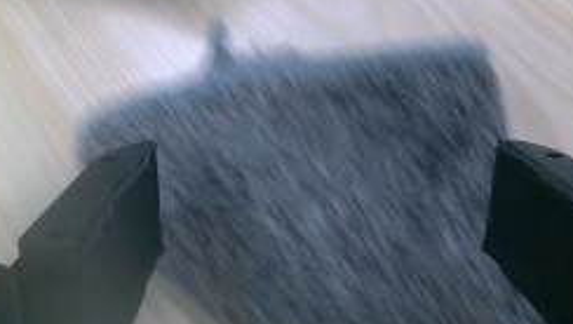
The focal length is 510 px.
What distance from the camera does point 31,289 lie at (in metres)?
0.065

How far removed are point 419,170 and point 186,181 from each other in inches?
2.68

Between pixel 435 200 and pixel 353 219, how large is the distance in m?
0.024

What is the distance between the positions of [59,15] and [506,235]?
163 mm

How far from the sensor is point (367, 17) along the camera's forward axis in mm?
178

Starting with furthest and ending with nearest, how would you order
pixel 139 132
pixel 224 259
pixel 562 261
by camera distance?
pixel 139 132, pixel 224 259, pixel 562 261

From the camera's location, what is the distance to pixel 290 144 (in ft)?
0.514

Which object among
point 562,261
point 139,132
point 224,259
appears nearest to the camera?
point 562,261

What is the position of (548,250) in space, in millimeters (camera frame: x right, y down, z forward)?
(42, 14, 83)

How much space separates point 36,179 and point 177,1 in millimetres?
78

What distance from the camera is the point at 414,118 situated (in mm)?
160

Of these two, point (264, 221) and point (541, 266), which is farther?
point (264, 221)

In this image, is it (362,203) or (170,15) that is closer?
(362,203)

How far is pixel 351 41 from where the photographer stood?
0.571 feet

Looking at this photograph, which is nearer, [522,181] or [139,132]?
[522,181]

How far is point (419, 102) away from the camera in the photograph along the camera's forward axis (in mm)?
162

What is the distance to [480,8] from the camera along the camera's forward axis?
0.587 ft

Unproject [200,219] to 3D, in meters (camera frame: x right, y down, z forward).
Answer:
(-0.024, 0.016, 0.142)

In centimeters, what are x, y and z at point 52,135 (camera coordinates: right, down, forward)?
(-7.5, -0.9, 16.2)

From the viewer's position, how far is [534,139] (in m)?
0.160

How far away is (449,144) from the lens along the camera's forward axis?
15.5cm

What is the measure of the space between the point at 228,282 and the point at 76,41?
101 millimetres

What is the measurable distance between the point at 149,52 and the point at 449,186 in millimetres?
107
